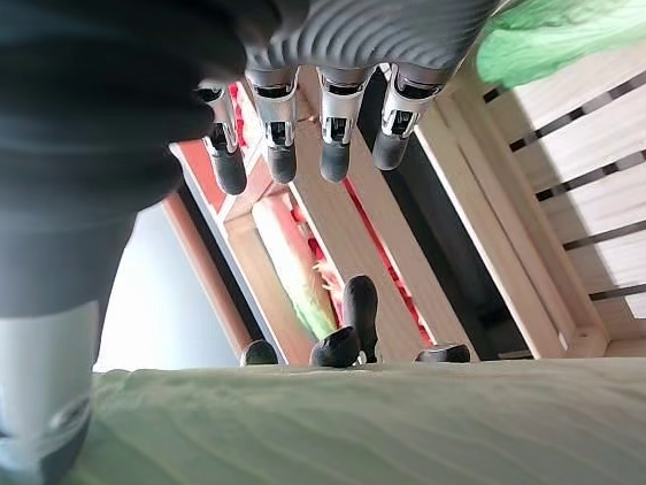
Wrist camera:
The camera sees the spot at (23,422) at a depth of 5.9 cm.
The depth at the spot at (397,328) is 44.6 cm.
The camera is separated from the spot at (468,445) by 9.3 cm.
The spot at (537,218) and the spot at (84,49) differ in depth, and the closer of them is the spot at (84,49).
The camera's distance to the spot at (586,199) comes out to 49.8 cm.
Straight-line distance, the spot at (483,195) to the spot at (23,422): 52.4 cm.
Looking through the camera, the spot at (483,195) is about 50.3 cm away.
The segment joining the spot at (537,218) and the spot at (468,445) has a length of 52.0 cm.
